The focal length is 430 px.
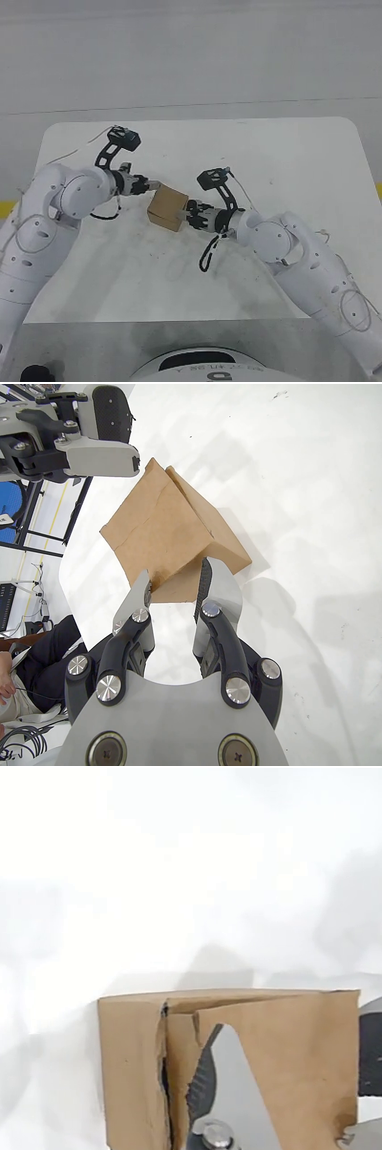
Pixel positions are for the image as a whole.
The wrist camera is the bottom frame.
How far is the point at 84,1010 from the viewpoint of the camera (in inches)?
8.64

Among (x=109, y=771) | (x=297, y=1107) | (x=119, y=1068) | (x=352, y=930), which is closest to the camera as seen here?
(x=297, y=1107)

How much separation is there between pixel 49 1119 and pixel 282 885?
0.611 ft

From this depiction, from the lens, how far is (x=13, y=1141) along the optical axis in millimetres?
196

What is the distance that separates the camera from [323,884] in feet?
0.96

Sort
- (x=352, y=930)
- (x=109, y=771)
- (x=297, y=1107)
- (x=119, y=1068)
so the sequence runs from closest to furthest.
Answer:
(x=297, y=1107), (x=119, y=1068), (x=109, y=771), (x=352, y=930)

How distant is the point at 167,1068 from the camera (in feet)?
0.51

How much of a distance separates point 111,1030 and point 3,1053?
0.188ft

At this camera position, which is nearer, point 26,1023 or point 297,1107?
point 297,1107

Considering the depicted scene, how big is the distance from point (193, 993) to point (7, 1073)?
0.10 metres

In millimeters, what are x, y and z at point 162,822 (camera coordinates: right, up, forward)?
(-16, 73, 248)

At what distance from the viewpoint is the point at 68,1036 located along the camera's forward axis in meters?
0.21

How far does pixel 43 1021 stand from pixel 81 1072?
35mm

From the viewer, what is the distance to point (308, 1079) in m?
0.18

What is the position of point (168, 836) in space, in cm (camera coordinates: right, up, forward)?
(-1.2, 6.5, 24.9)

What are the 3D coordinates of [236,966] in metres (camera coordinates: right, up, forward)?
(0.025, -0.005, 0.262)

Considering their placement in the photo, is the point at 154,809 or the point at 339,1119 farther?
the point at 154,809

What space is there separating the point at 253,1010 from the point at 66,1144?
0.12 meters

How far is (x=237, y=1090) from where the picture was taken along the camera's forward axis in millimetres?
107

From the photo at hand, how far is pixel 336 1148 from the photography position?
7.12 inches

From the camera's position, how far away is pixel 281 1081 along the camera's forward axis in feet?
0.56

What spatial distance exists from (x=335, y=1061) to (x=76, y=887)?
142 millimetres

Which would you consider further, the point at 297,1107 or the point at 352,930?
the point at 352,930
